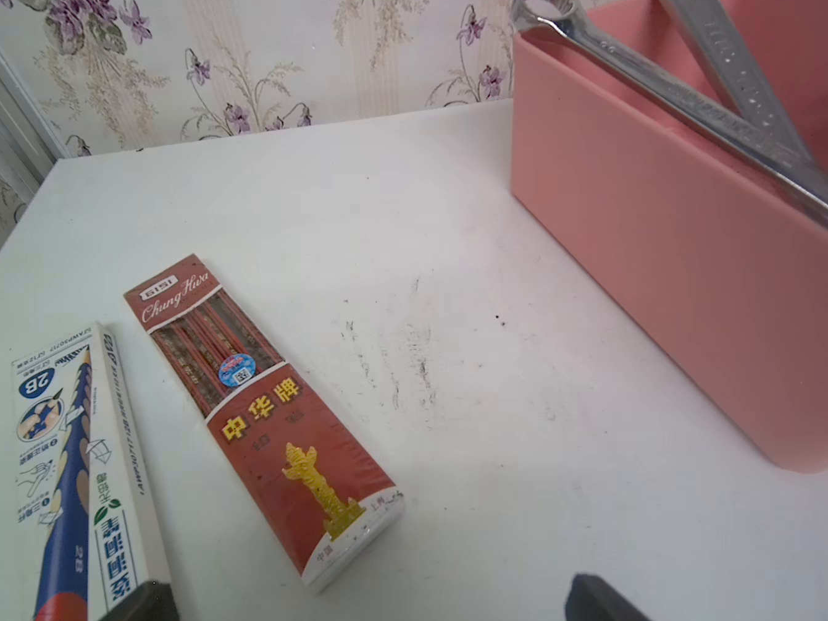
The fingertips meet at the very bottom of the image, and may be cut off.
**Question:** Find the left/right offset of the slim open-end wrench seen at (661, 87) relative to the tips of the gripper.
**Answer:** About 13.9 cm to the right, I think.

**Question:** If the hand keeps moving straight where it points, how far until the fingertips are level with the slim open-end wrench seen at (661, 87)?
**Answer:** Around 17.2 cm forward.

